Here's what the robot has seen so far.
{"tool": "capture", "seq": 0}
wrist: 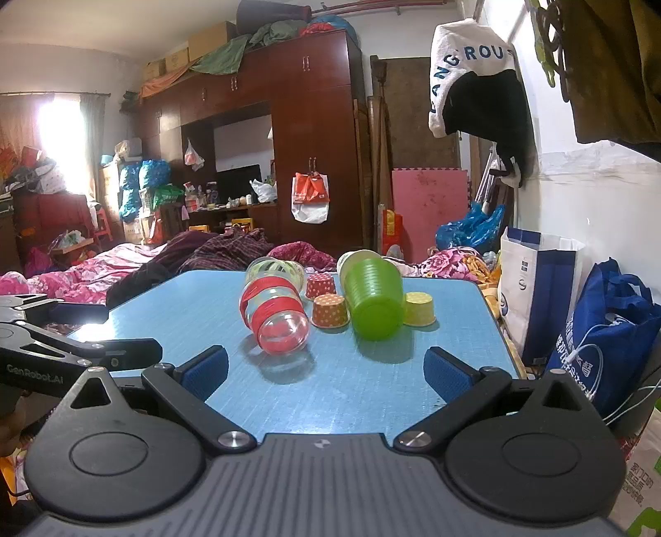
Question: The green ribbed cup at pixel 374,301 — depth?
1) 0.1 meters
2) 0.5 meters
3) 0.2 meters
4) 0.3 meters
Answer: 4)

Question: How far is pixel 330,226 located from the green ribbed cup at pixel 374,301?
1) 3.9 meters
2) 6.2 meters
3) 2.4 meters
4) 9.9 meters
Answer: 3)

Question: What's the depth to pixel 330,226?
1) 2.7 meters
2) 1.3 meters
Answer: 1)

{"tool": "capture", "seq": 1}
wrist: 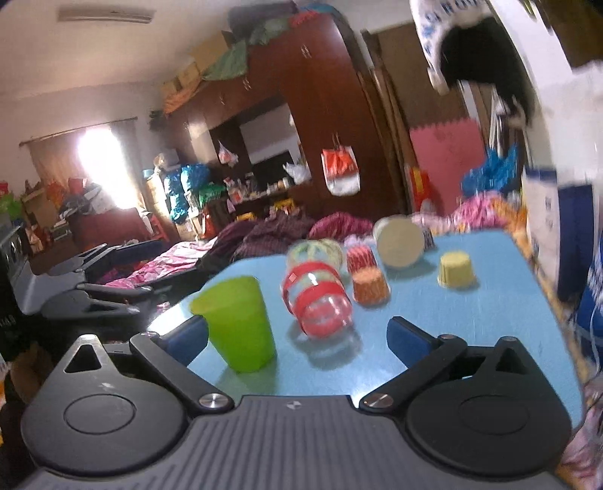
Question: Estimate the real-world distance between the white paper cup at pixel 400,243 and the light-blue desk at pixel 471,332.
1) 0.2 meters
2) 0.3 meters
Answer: 1)

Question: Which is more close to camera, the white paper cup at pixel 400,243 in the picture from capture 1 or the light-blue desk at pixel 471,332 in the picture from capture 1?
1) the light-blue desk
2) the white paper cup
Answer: 1)

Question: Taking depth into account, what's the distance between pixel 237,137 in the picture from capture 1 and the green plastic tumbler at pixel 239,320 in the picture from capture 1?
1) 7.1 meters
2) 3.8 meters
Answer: 2)

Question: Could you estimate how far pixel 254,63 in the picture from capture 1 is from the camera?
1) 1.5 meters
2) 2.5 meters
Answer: 2)

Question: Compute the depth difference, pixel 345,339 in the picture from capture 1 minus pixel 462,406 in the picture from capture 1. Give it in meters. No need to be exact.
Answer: 0.2 meters

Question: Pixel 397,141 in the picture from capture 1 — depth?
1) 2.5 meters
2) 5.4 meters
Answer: 1)

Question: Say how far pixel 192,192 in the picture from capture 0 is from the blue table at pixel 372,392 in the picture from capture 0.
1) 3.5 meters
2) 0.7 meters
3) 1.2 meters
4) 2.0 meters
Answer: 1)

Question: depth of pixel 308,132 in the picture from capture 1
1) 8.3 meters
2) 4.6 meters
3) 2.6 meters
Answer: 3)

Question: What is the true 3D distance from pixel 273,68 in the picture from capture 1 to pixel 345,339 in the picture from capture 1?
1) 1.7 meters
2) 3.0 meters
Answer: 2)

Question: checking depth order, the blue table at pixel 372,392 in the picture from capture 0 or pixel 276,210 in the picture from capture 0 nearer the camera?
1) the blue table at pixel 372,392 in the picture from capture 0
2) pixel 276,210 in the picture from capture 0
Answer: 1)

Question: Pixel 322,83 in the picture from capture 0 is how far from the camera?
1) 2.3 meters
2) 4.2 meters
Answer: 1)

